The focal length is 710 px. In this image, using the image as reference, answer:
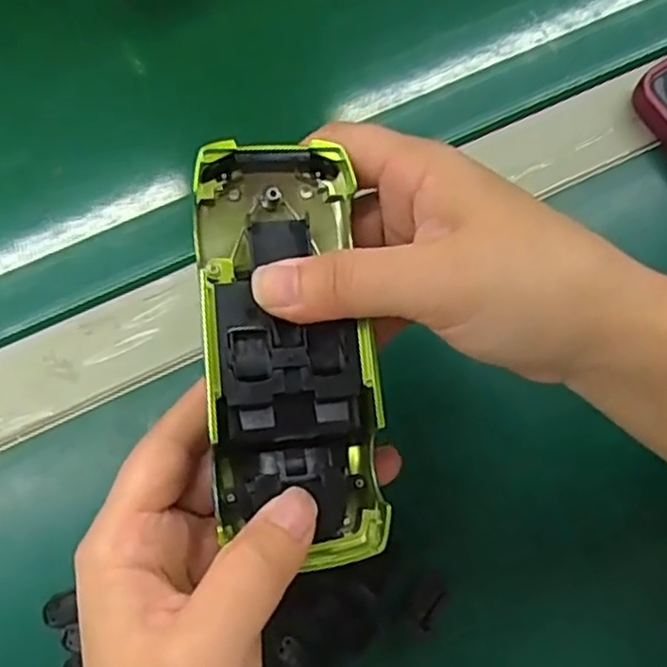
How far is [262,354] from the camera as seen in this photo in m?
0.218

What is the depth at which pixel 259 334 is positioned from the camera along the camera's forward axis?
0.219 meters

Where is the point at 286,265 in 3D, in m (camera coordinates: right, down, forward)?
(-0.014, -0.021, 0.214)

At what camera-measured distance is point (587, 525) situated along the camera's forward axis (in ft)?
1.012

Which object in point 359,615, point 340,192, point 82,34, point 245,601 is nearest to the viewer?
point 245,601

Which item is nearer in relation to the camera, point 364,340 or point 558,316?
point 558,316

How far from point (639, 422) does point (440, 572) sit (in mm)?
108

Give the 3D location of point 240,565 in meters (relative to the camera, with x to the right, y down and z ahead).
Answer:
(-0.025, 0.063, 0.193)

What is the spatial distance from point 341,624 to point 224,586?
0.118 meters

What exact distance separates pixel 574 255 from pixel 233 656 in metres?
0.143

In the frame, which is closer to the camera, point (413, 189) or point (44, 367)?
point (413, 189)

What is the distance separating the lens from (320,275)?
0.207 m

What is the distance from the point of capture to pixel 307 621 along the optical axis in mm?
291

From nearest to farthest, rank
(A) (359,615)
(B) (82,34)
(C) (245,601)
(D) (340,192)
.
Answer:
(C) (245,601) → (D) (340,192) → (A) (359,615) → (B) (82,34)

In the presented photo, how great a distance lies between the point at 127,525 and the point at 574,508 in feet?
0.628

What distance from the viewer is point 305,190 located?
0.242 m

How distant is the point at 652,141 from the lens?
34.5cm

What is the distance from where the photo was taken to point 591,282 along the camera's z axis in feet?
0.658

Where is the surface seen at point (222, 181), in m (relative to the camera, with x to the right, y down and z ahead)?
(-0.036, -0.050, 0.233)

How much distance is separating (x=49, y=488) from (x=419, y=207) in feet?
0.645

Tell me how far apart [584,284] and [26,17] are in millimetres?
327

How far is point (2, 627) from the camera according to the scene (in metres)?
0.286

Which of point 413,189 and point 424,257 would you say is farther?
point 413,189
